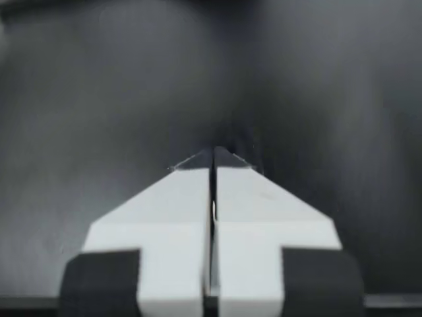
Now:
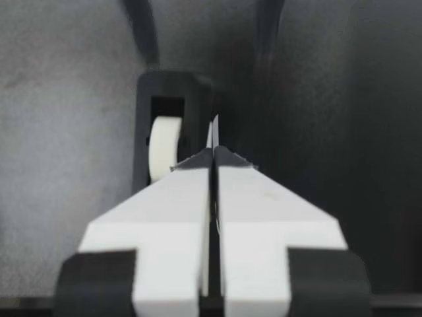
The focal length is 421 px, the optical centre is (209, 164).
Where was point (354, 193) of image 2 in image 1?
[417, 214]
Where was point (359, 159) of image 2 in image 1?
[411, 180]
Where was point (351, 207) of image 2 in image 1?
[419, 228]
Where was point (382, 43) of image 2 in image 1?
[396, 80]
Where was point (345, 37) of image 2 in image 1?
[361, 82]
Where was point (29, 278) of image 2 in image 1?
out of view
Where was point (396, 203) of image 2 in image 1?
out of view
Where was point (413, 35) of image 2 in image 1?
out of view
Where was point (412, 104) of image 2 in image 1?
out of view
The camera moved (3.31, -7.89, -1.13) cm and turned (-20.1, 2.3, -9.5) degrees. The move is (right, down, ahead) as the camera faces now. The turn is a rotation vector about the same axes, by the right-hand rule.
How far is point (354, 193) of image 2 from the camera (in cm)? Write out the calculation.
In image 1: (417, 214)
Lens distortion: small
With the camera's turn undone = (417, 214) rotated by (20.1, -2.3, 9.5) degrees = (399, 98)
Shift in y = 98 - 193 = -95 px
Pixels from centre = 98 - 164 = -66 px
Depth = (focal length · move down - pixels from centre · move ahead) / shift = (421 · (-7.89) - (-66) · (-1.13)) / (-95) = (-3321.69 - 74.58) / (-95) = -3396.27 / (-95) = 35.8 cm
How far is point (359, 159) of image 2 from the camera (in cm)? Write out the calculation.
In image 1: (411, 180)
Lens distortion: small
With the camera's turn undone = (411, 180) rotated by (20.1, -2.3, 9.5) degrees = (404, 63)
Shift in y = 63 - 159 = -96 px
Pixels from centre = 63 - 164 = -101 px
Depth = (focal length · move down - pixels from centre · move ahead) / shift = (421 · (-7.89) - (-101) · (-1.13)) / (-96) = (-3321.69 - 114.13) / (-96) = -3435.82 / (-96) = 35.8 cm
